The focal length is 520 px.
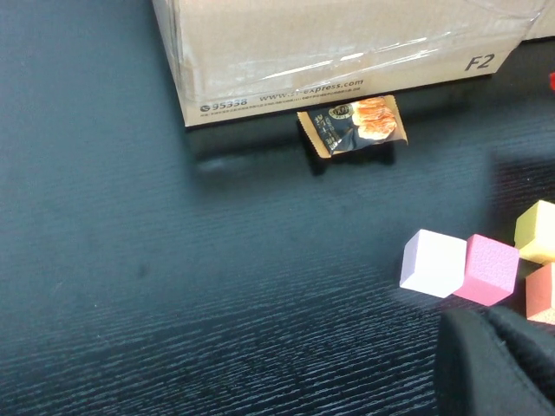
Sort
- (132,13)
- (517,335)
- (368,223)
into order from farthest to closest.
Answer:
(132,13) → (368,223) → (517,335)

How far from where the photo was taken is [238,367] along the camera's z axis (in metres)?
0.368

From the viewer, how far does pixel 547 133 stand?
49.5 centimetres

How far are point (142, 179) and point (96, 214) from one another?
0.045m

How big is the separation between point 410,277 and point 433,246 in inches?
1.14

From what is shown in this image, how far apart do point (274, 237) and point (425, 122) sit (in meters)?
0.186

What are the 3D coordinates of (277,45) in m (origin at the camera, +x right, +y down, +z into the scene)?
(0.003, -0.123, 0.381)

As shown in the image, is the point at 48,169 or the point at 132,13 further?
the point at 132,13

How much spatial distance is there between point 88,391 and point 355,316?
19.4 cm

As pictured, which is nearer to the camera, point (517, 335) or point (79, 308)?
point (517, 335)

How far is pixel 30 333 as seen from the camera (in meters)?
0.363

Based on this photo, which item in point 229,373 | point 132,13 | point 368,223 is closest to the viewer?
point 229,373

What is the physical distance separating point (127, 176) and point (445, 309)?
0.892ft

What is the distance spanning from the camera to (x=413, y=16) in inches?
15.55

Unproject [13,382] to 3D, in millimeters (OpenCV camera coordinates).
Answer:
(-172, 111, 348)

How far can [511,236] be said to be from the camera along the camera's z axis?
0.439m

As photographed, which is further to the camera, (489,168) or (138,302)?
(489,168)

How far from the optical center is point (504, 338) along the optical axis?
96mm

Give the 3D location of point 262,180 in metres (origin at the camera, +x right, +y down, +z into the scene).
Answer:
(-0.010, -0.029, 0.437)

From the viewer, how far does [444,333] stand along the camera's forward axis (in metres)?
0.109

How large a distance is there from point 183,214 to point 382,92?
8.55 inches

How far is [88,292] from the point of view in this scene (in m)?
0.380

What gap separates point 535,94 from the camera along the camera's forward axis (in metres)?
0.514
